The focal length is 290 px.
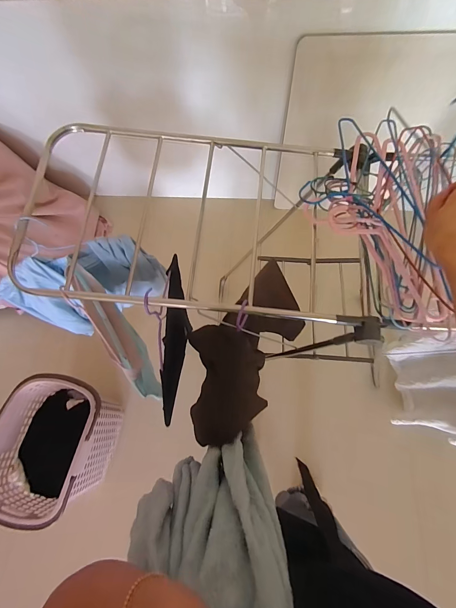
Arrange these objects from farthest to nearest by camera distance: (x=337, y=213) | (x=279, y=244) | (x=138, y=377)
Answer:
(x=279, y=244)
(x=138, y=377)
(x=337, y=213)

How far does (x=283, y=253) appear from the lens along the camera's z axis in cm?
108.8

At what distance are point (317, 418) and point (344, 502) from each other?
0.348 m

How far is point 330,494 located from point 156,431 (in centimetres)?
83.9

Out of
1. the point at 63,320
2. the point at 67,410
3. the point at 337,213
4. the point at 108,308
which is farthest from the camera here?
the point at 67,410

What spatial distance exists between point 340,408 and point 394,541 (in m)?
0.511

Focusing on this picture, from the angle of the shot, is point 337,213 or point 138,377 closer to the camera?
point 337,213

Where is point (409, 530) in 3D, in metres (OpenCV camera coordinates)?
(0.708, 0.887, 1.146)

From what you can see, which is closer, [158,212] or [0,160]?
[158,212]

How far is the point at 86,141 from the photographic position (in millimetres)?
1503

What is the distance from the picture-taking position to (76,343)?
1608mm

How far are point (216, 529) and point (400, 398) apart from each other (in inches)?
52.20

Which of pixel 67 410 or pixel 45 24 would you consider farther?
pixel 45 24

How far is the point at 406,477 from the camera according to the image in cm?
122.3

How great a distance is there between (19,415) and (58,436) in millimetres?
180

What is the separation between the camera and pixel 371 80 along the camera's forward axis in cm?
113.1

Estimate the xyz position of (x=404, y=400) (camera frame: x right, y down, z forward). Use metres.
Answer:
(0.810, 0.442, 1.345)

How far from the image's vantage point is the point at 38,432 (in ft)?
3.769

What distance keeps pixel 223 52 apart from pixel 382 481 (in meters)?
1.847

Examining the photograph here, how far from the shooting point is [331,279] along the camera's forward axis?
1.070 m

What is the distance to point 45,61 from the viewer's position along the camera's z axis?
1.458 meters

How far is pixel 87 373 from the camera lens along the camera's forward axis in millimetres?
1545

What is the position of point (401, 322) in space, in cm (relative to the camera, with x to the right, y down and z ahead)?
(31.6, 3.4, 53.4)
